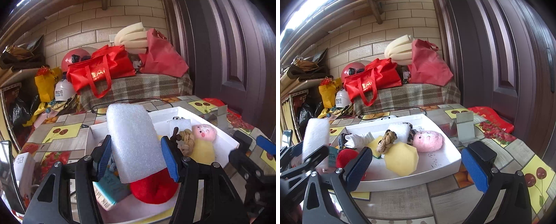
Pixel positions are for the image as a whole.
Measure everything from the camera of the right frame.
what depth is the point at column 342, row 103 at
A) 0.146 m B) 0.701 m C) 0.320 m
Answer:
B) 0.701 m
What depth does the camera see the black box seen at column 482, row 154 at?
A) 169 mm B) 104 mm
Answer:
A) 169 mm
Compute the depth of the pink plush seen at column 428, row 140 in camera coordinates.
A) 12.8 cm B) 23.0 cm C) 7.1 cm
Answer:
B) 23.0 cm
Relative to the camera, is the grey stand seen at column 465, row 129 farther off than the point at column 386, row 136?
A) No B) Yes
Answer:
B) Yes
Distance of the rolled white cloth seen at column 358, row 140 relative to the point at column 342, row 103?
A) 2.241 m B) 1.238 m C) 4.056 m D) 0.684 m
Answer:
D) 0.684 m
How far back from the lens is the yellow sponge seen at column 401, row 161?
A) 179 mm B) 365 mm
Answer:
A) 179 mm
